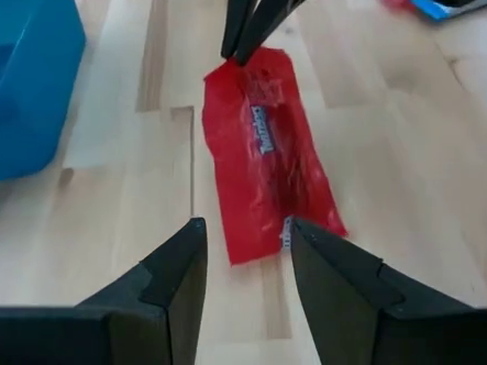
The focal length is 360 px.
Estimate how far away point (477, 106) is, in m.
0.21
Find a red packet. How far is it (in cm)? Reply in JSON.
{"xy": [272, 178], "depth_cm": 17.1}
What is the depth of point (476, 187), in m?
0.18
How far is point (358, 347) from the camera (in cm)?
6.5
